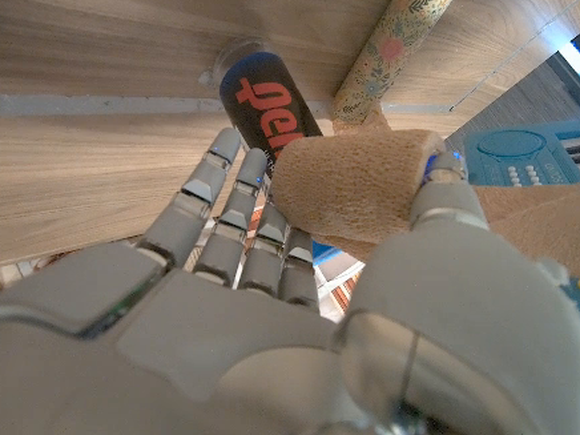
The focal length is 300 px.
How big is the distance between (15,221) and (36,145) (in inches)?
4.58

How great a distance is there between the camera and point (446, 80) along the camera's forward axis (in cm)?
53.5

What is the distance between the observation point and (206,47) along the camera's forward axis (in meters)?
0.243

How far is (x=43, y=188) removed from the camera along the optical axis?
11.23 inches

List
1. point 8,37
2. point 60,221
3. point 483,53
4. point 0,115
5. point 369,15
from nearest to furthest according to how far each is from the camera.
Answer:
point 8,37, point 0,115, point 369,15, point 60,221, point 483,53

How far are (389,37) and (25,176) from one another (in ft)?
1.200

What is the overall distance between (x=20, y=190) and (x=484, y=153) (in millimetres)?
490

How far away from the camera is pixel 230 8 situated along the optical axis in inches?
8.89

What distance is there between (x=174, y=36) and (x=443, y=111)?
24.40 inches

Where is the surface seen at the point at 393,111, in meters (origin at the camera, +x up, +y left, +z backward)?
(0.174, -0.183, -0.532)

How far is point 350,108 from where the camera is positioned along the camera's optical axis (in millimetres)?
372

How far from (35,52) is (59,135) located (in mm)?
73

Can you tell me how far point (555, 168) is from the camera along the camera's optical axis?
295 millimetres

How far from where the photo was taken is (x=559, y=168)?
0.963 ft

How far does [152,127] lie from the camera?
286 mm

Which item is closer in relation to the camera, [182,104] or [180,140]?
[182,104]

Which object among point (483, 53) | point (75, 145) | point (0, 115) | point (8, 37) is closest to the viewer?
point (8, 37)

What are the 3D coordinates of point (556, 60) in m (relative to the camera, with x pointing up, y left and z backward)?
(0.729, -1.342, -1.529)

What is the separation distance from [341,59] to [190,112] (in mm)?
176

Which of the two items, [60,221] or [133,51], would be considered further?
[60,221]

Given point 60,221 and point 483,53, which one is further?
point 483,53

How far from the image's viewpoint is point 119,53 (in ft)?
0.697

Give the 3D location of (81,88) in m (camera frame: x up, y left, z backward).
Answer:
(0.089, 0.157, -0.220)
